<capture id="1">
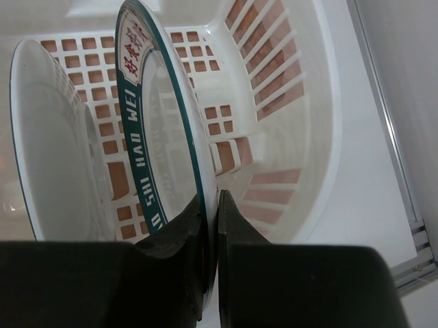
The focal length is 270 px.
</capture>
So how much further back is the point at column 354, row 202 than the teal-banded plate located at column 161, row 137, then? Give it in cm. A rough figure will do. 20
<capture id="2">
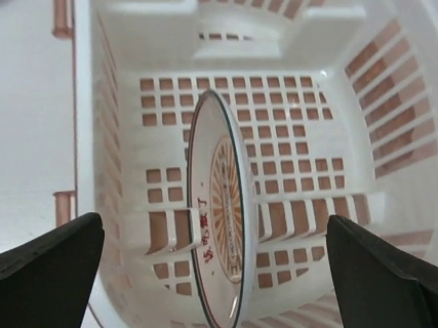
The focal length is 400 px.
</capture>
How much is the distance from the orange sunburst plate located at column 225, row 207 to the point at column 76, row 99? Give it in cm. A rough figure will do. 15
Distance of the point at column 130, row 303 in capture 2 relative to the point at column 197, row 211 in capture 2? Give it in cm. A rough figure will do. 12
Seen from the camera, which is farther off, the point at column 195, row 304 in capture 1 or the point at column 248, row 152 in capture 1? point at column 248, row 152 in capture 1
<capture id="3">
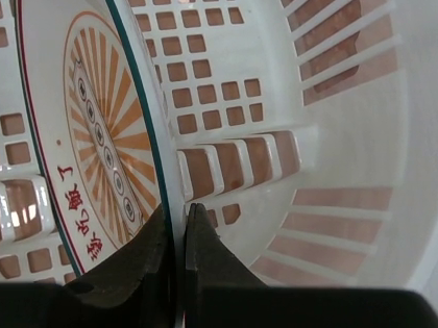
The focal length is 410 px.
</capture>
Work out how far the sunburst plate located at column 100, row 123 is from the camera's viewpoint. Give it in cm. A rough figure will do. 19
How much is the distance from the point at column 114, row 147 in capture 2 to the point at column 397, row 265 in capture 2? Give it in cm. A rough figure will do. 31
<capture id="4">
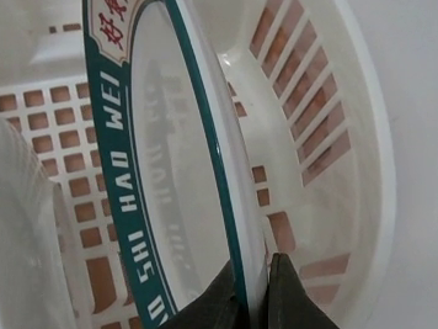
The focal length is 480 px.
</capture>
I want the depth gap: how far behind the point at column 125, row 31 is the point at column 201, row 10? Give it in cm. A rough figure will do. 20
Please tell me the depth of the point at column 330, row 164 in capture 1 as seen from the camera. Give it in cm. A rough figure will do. 22
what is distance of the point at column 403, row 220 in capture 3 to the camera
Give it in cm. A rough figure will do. 23
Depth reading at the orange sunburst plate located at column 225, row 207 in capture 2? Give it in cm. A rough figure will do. 34
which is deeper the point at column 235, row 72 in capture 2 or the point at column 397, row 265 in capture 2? point at column 235, row 72 in capture 2
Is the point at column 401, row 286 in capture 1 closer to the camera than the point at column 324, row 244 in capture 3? Nope.
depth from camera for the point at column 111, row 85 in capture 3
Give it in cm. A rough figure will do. 17
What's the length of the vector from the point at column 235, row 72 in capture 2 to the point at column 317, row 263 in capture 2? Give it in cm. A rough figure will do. 24
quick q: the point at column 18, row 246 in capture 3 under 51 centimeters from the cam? Yep.
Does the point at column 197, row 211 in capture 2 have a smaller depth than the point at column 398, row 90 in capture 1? Yep.
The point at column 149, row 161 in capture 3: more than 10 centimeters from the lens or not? Yep.
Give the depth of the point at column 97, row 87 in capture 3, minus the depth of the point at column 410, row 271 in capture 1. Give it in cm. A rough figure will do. -26
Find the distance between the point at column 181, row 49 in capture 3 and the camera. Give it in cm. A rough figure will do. 34
